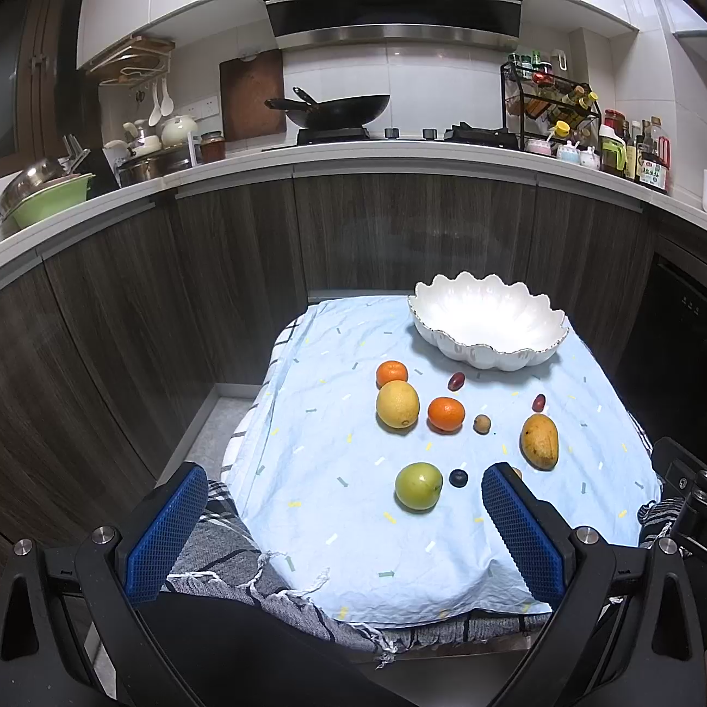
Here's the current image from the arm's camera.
1. What distance separates the wok at 355,111 from the camera? A rough figure will do.
75 centimeters
2. Camera distance of the lemon at 398,406? A rough figure will do.
39 centimeters
3. Looking at the picture, what's the actual width of the lemon at 398,406? A rough figure will do.
5 centimeters
